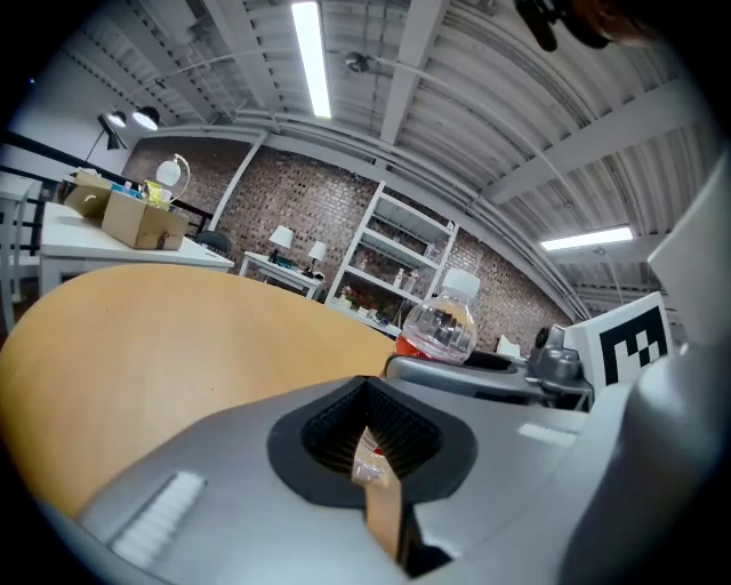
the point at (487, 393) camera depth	8 centimeters.
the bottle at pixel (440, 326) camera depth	12 centimeters.
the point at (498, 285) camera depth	247 centimeters.
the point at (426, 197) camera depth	229 centimeters.
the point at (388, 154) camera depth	185 centimeters.
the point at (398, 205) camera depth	166 centimeters.
